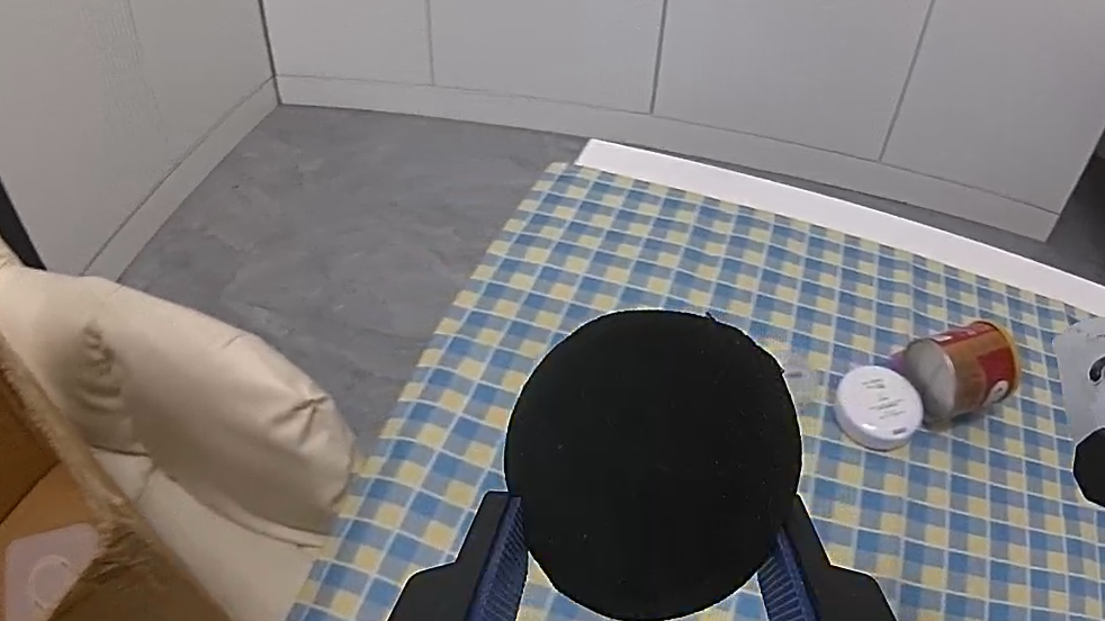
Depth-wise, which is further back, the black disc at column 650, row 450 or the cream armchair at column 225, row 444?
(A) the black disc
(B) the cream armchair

B

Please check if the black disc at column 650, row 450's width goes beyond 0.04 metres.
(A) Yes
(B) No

A

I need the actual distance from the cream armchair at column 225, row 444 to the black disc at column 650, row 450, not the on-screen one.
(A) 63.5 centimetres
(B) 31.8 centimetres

B

